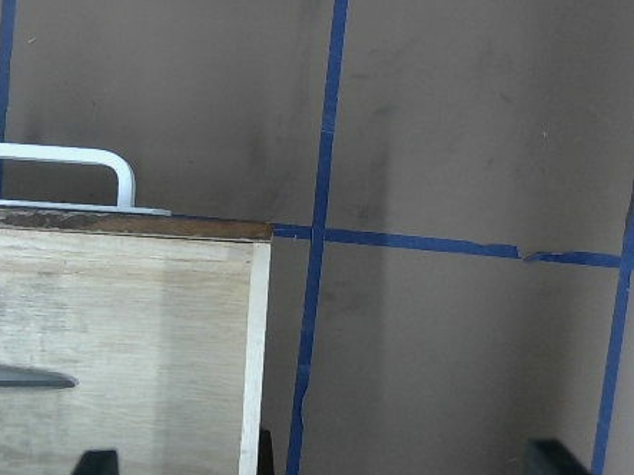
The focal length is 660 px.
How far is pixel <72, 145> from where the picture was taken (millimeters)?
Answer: About 476 mm
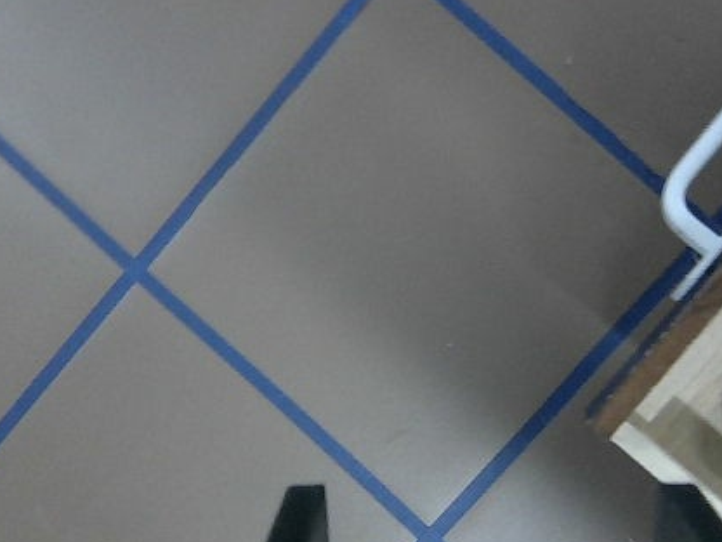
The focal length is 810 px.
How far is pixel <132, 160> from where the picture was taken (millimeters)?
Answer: About 473 mm
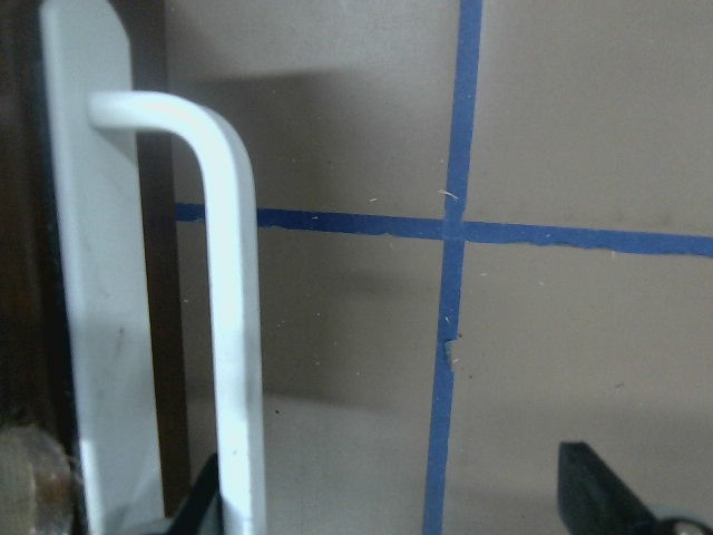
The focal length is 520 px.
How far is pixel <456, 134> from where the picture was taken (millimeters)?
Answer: About 240 mm
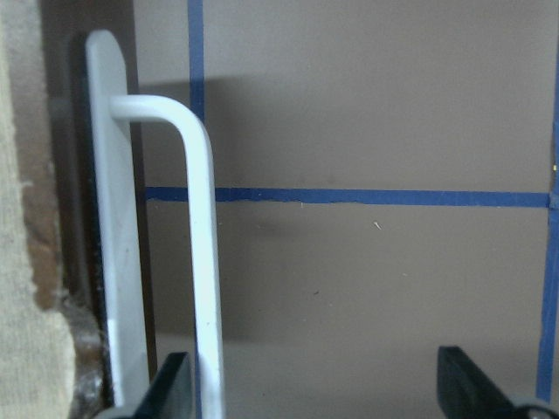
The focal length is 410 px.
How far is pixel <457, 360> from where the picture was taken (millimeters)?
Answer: About 132 mm
